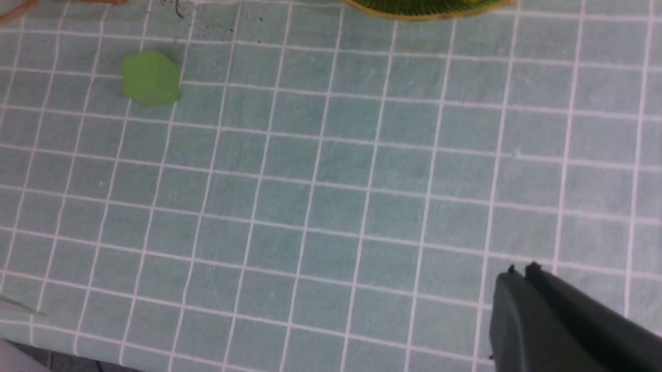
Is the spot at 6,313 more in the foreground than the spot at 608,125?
No
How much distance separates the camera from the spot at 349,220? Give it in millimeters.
Roughly 382 mm from the viewpoint.
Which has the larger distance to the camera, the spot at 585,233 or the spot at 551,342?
The spot at 585,233 is farther.
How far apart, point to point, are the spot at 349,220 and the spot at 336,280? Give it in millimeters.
Just about 49 mm.
